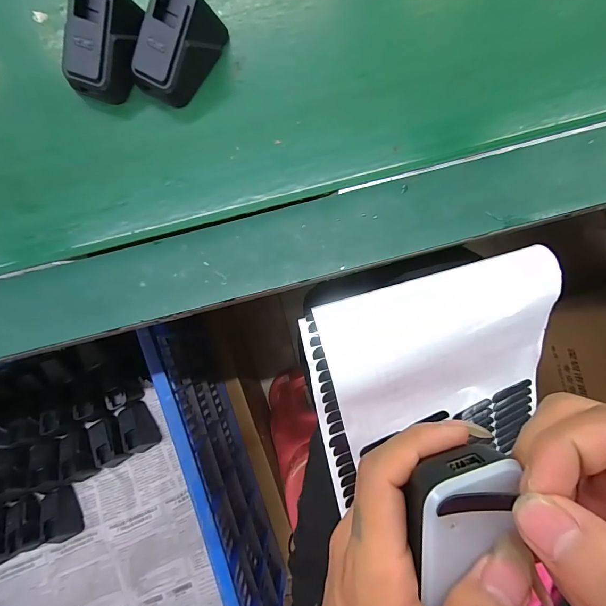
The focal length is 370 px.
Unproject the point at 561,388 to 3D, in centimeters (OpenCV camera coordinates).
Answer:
(54.5, 17.9, 78.1)

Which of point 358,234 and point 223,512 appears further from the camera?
point 223,512

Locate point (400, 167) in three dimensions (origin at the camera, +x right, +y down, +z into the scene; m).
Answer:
(0.068, -0.095, 0.253)

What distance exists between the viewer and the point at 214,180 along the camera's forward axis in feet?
0.837

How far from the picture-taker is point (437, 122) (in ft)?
0.830

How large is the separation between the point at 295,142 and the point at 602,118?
0.217m

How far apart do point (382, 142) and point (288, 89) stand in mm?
79

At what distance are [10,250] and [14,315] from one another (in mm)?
46

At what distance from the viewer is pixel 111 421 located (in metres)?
0.539

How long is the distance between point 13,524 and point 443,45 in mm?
749

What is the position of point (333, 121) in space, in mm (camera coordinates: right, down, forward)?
(22, -128, 254)

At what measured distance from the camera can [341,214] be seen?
247 mm

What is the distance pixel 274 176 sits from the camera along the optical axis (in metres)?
0.257

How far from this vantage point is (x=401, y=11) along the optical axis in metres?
0.254

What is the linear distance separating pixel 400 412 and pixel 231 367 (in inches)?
19.96

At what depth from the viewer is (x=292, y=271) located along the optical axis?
0.246 m

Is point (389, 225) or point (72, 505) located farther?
point (72, 505)

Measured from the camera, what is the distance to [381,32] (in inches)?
10.03

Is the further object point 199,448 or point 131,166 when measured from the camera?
point 199,448

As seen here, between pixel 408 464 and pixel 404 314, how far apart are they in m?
0.120

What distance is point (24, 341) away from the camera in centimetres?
25.1
